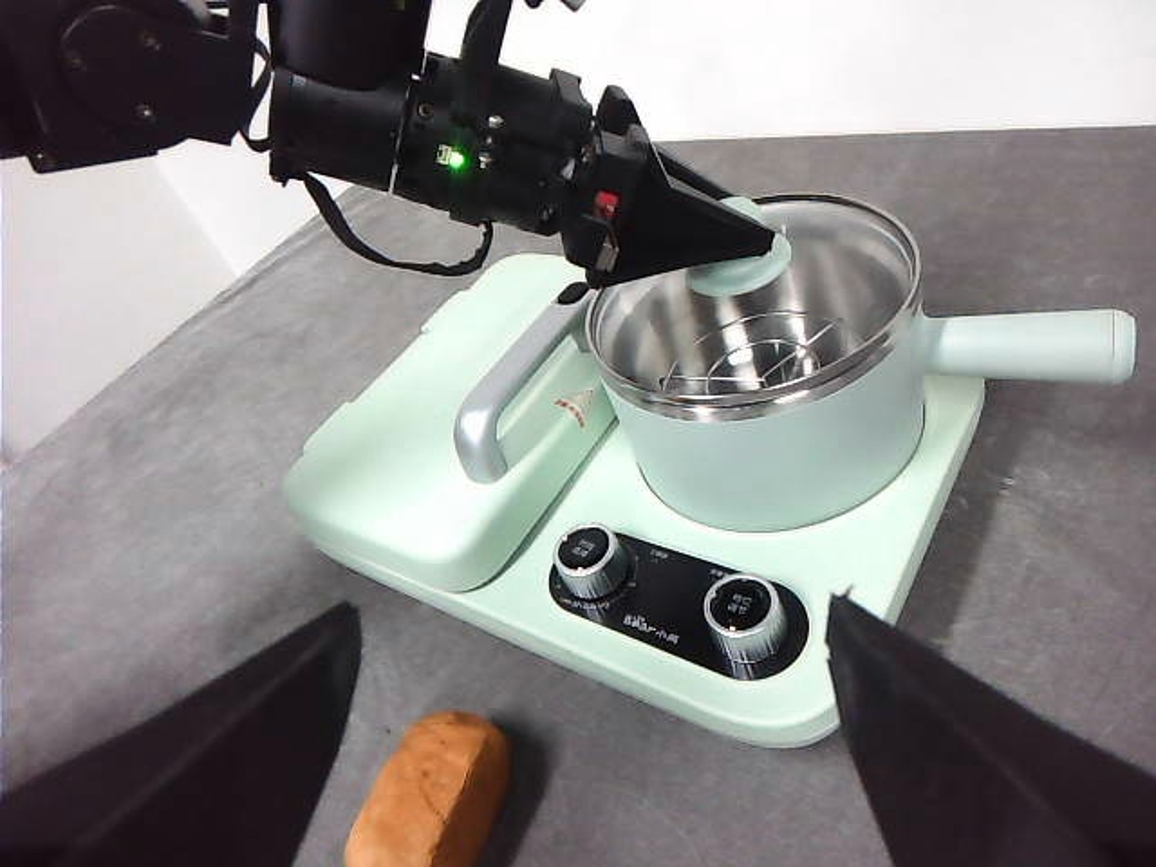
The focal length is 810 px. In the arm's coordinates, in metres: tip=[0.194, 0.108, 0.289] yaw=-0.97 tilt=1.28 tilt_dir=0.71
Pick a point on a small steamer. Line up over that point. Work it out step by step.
Small steamer: at (777, 454)
Going straight down, the gripper lands: below the picture
Error right in the picture ~ 0.031 m
Error up in the picture ~ 0.194 m
Picture right, in the arm's axes = (cos(yaw), sin(yaw)) = (cos(-0.97), sin(-0.97)) = (0.565, -0.825)
Picture up, in the arm's axes = (-sin(yaw), cos(yaw)) = (0.825, 0.565)
Move = error right * picture right + error up * picture up = 0.031 * (0.565, -0.825) + 0.194 * (0.825, 0.565) = (0.178, 0.084) m
New position = tip + move = (0.194, 0.108) + (0.178, 0.084) = (0.372, 0.192) m
Length of the move = sqrt(0.178**2 + 0.084**2) = 0.197 m
Already lined up (within 0.02 m)? 0.197 >= 0.02, so no
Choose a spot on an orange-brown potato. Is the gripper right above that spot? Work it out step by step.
Orange-brown potato: at (430, 788)
Going straight down, the gripper lands: below the picture
Error right in the picture ~ -0.153 m
Error up in the picture ~ 0.106 m
Picture right, in the arm's axes = (cos(yaw), sin(yaw)) = (cos(-0.97), sin(-0.97)) = (0.565, -0.825)
Picture up, in the arm's axes = (-sin(yaw), cos(yaw)) = (0.825, 0.565)
Move = error right * picture right + error up * picture up = -0.153 * (0.565, -0.825) + 0.106 * (0.825, 0.565) = (0.001, 0.186) m
New position = tip + move = (0.194, 0.108) + (0.001, 0.186) = (0.195, 0.294) m
Length of the move = sqrt(0.001**2 + 0.186**2) = 0.186 m
Lined up (within 0.02 m)? 0.186 >= 0.02, so no
